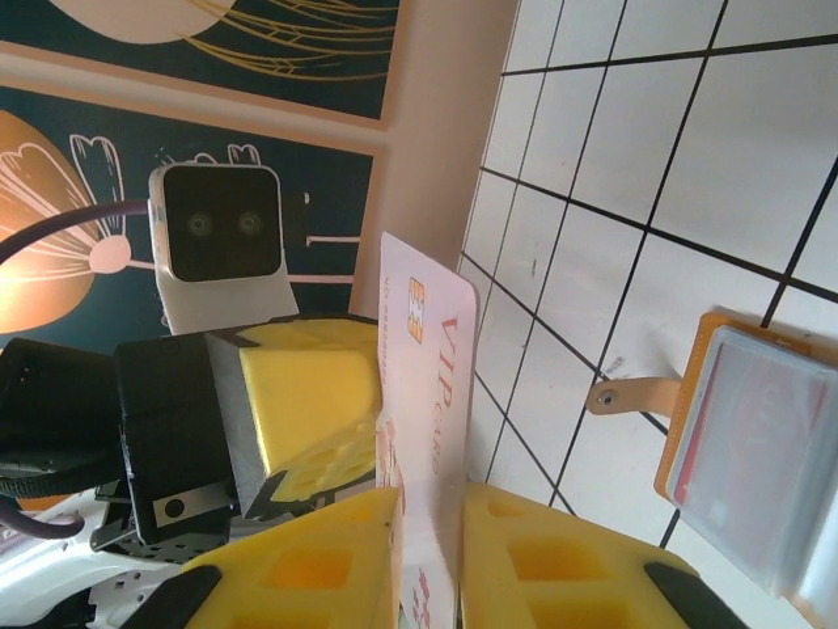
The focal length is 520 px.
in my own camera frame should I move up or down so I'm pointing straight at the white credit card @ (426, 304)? up
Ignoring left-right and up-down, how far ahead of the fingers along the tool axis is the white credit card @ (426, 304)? around 0.5 inches
